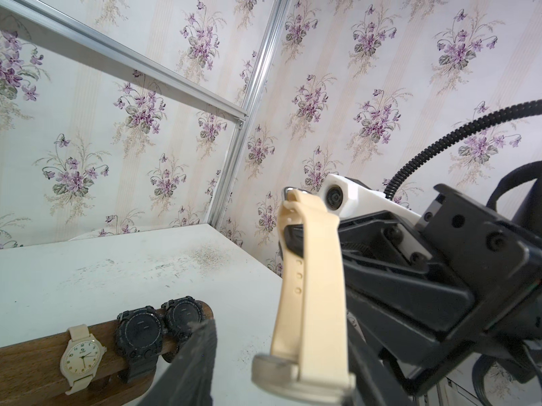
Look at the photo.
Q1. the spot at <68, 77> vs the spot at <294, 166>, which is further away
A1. The spot at <294, 166> is the more distant one.

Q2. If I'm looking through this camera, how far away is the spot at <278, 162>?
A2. Its depth is about 77.6 cm.

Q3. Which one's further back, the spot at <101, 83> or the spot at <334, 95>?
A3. The spot at <334, 95> is deeper.

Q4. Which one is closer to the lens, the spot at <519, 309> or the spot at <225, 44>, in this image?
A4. The spot at <519, 309> is closer to the camera.

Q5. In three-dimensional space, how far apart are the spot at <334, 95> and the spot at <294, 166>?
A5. Best guess: 23.4 cm.

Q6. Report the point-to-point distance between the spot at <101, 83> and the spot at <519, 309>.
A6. Looks like 65.5 cm.

